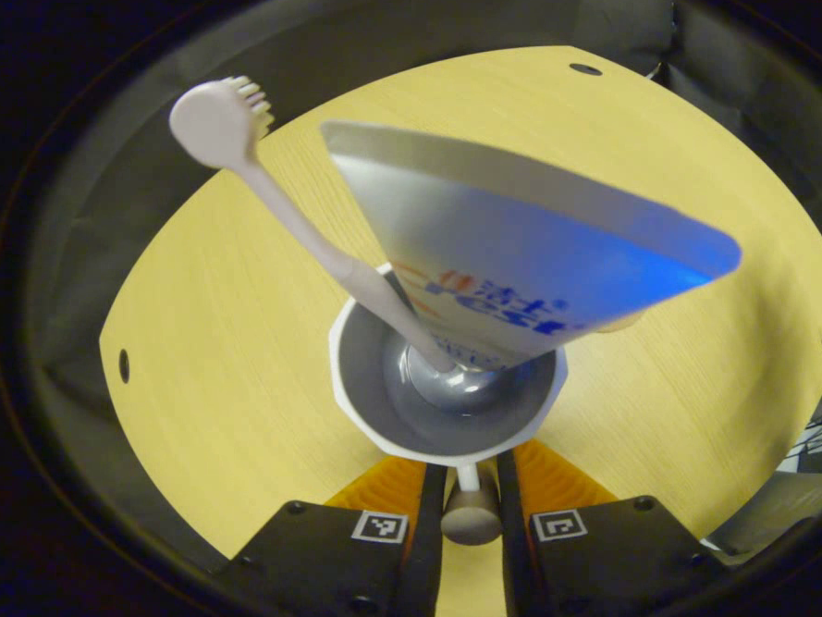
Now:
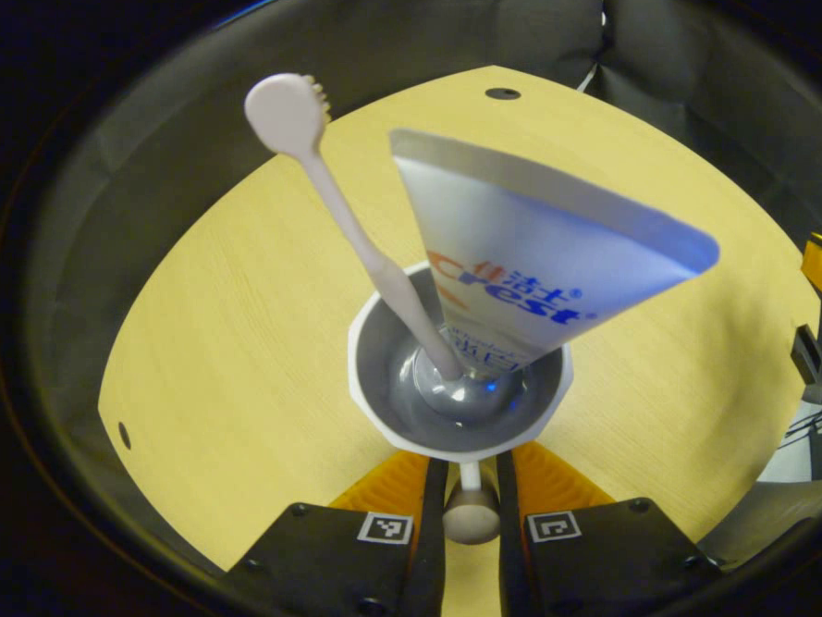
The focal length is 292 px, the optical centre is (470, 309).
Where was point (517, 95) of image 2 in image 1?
[593, 75]
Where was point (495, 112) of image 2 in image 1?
[575, 84]
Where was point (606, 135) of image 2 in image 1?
[670, 122]
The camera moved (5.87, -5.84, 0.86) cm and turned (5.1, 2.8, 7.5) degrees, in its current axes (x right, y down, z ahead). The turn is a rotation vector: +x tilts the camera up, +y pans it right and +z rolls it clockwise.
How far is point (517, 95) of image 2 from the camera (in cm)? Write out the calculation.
Match in image 1: (593, 75)
Lens distortion: too large to triangulate
Depth ≈ 33.9 cm
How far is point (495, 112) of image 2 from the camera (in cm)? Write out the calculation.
Match in image 1: (575, 84)
Lens distortion: too large to triangulate
Depth ≈ 32.1 cm
